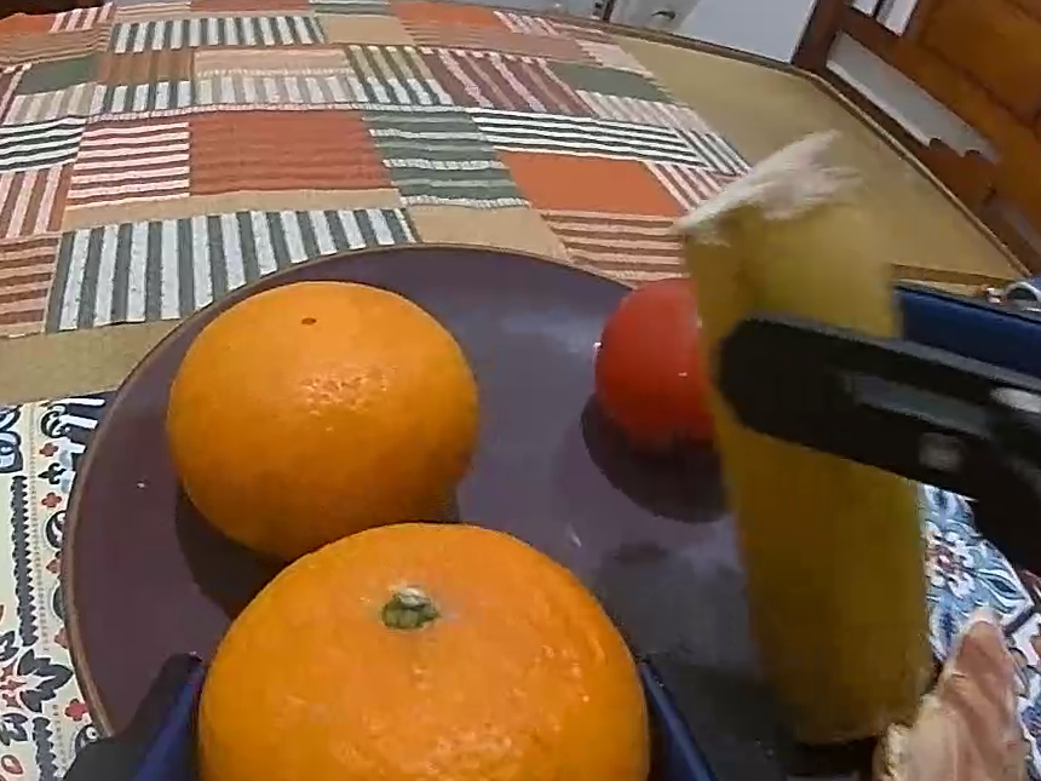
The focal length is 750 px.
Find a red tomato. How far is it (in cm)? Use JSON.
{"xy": [651, 354], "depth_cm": 17.1}
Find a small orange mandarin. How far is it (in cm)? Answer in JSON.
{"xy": [423, 721], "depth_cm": 8.3}
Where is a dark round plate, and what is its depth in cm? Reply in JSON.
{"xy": [154, 584], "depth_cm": 14.4}
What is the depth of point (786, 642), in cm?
12.7
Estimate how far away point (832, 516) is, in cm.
11.1
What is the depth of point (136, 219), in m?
0.55
